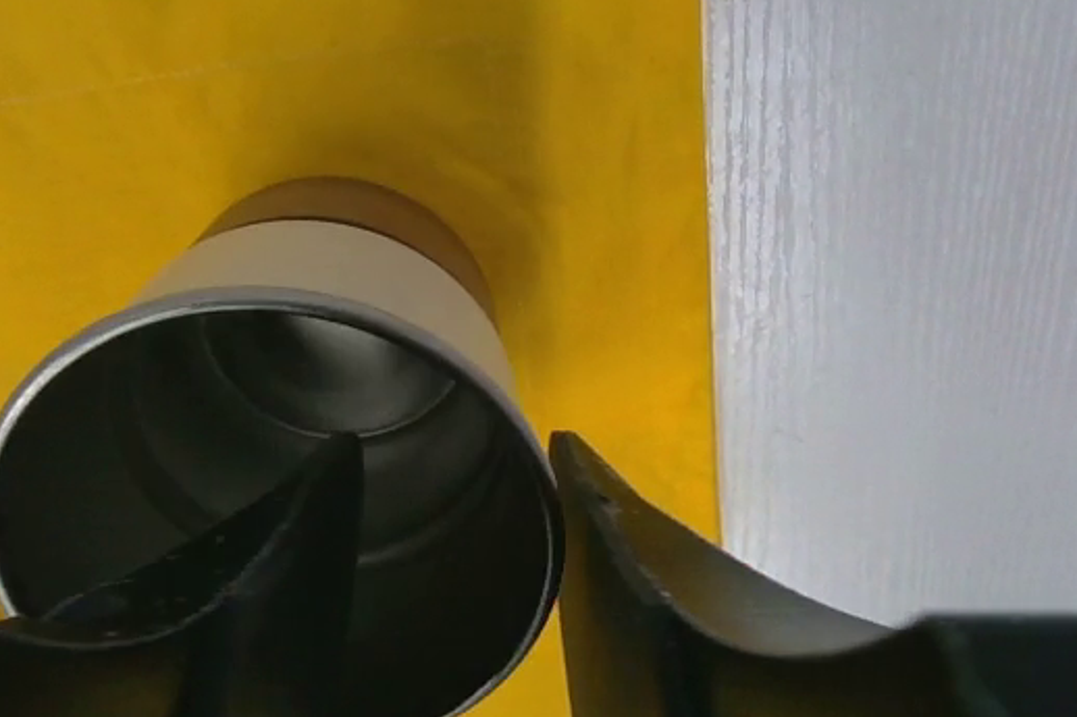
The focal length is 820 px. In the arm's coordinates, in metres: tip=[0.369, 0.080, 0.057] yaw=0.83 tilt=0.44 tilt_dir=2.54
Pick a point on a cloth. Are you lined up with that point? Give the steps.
Cloth: pixel (73, 44)
Going straight down, the gripper lands at: (461, 391)
Offset right in the picture ≈ -0.078 m
Offset up in the picture ≈ 0.066 m
Picture right, in the arm's axes = (cos(yaw), sin(yaw)) = (cos(0.83), sin(0.83)) = (0.675, 0.738)
Picture up, in the arm's axes = (-sin(yaw), cos(yaw)) = (-0.738, 0.675)
Move = offset right × picture right + offset up × picture up = -0.078 × (0.675, 0.738) + 0.066 × (-0.738, 0.675) = (-0.101, -0.013) m
Goal = tip + move = (0.369, 0.080) + (-0.101, -0.013) = (0.268, 0.067) m
Distance to move = √((-0.101)² + (-0.013)²) = 0.102 m
Lined up (within 0.02 m)? 0.102 ≥ 0.02, so no
